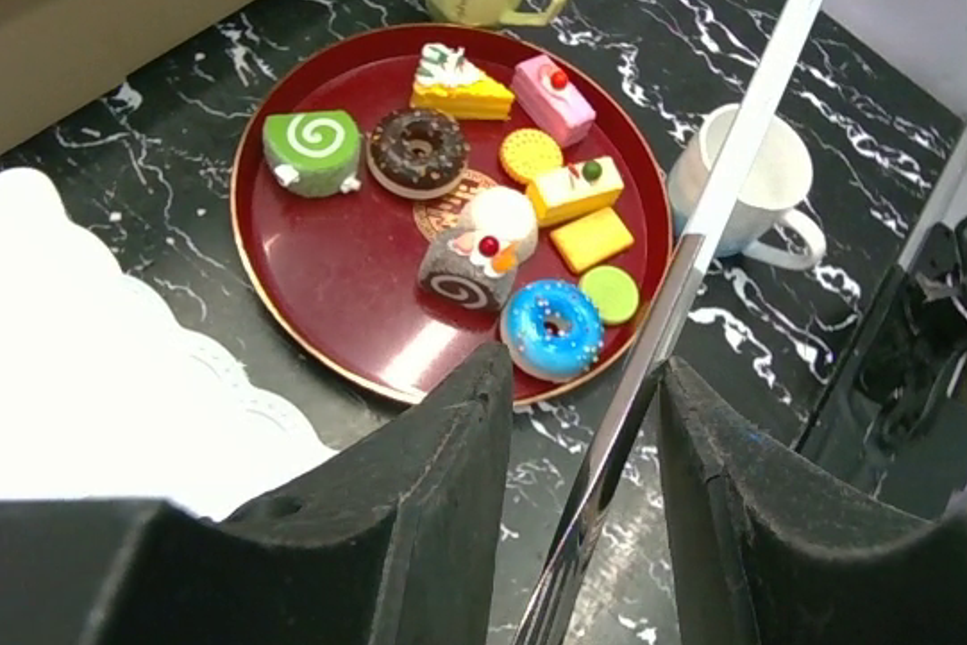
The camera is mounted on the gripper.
A pointer held at the green roll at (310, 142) should indicate the blue donut at (553, 326). Which way in the image does it aim horizontally, right or left? Answer: right
If the green roll and the white mug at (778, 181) swapped places, would the green roll end up farther left in the picture? Answer: no
After a horizontal mirror of the image, is the white mug found to the left or right of the blue donut at (553, 326)? Answer: left
